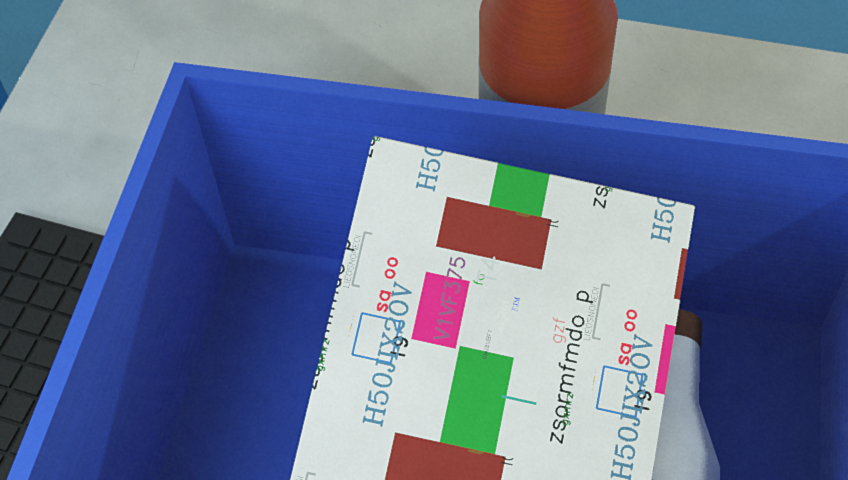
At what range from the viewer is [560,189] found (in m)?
0.58

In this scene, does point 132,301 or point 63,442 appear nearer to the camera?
point 63,442

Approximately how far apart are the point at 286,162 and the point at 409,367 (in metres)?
0.21

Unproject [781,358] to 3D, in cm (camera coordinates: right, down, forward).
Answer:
(22.0, 7.3, 75.4)

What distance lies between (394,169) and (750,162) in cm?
19.9

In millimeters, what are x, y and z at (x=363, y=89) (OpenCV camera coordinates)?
(-33, -82, 667)

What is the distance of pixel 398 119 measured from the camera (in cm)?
67.3

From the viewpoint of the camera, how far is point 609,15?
656 millimetres

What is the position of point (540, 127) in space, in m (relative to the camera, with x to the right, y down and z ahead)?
(0.062, -0.060, 0.656)

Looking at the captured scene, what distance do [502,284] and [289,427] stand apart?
22.9cm

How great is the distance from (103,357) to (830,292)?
42.1 centimetres

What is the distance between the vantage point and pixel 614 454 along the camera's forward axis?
1.792 feet

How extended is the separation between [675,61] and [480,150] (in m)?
0.28

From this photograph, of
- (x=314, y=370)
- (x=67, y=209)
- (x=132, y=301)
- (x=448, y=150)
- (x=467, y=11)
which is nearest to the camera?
(x=132, y=301)

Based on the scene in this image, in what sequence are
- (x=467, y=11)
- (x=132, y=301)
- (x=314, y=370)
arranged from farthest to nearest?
(x=467, y=11), (x=314, y=370), (x=132, y=301)

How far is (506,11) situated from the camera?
2.118 ft

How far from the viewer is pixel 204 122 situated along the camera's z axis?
70.8 centimetres

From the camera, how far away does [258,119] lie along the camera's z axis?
69.6cm

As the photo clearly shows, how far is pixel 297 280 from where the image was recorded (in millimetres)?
797

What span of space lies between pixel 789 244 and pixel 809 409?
0.11m

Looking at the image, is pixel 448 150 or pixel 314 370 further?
pixel 314 370

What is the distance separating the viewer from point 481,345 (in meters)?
0.56

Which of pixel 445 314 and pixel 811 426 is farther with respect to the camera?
pixel 811 426
